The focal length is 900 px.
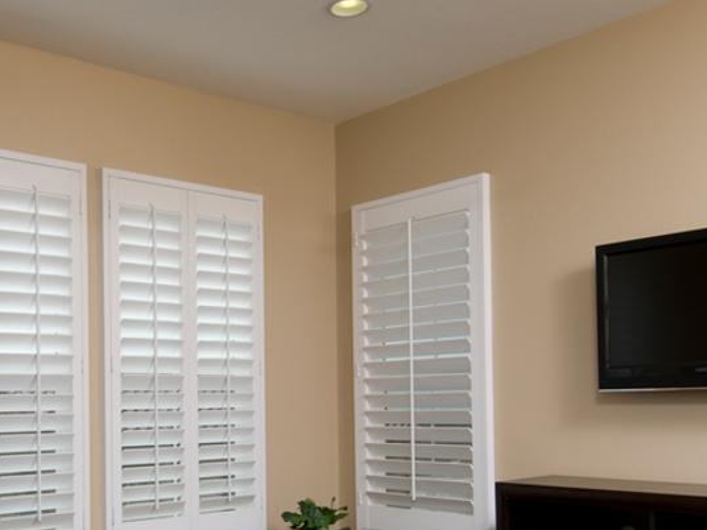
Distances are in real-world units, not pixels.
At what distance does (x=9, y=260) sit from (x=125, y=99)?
3.15 ft

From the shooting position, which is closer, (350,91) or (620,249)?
(620,249)

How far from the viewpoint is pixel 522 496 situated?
3382 mm

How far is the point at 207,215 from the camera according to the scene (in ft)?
13.4

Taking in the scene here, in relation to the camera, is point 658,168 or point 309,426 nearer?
point 658,168

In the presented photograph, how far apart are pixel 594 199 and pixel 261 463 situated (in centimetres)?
180

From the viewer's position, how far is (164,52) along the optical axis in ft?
12.2

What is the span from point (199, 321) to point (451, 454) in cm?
125

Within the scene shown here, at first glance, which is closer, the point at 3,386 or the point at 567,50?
the point at 3,386

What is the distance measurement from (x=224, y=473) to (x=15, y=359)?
3.83ft

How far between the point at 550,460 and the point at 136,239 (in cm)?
194

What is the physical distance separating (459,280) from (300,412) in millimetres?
1003

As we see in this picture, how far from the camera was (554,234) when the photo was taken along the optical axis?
12.7ft

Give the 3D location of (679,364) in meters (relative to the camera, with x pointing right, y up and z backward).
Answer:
(1.11, -0.36, -3.36)

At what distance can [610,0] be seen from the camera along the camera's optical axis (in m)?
3.60

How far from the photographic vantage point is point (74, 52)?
143 inches

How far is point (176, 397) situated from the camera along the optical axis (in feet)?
12.5

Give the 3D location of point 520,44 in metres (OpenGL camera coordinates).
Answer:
(0.63, 0.86, -3.93)

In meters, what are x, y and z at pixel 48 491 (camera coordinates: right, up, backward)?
(-1.18, -0.88, -3.28)

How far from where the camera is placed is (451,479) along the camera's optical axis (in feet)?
13.0

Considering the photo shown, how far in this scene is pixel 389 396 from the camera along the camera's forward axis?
4280 millimetres
